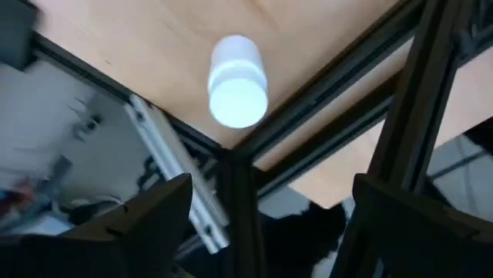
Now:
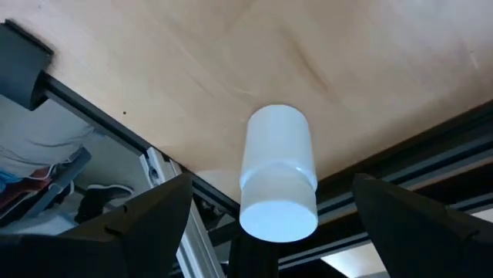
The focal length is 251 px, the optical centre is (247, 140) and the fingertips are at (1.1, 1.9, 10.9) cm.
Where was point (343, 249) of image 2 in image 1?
[304, 170]
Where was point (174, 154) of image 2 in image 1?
[155, 100]
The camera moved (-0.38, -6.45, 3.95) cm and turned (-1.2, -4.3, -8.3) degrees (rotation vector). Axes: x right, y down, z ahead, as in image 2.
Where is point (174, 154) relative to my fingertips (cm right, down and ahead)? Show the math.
Same point in image 1: (155, 100)
Lens distortion: small
Without the rotation = (155, 100) rotated by (1.2, 4.3, 8.3) degrees = (182, 84)
Parallax in y = 84 - 154 = -70 px
Pixels from centre = 84 - 140 = -56 px
Depth = (focal length · move down - pixels from centre · move ahead) / parallax = (251 · (-6.45) - (-56) · 3.95) / (-70) = (-1618.95 - (-221.2)) / (-70) = -1397.75 / (-70) = 20.0 cm
Right of the camera = (x - centre x) · depth / focal length = (174 - 247) · 20.0 / 251 = -5.8 cm
Down from the camera = (y - centre y) · depth / focal length = (154 - 140) · 20.0 / 251 = 1.1 cm
Offset = (right, down, depth) - fingertips = (-5.8, 1.1, 20.0) - (1.1, 1.9, 10.9) = (-6.9, -0.8, 9.1) cm
Between the fingers? no
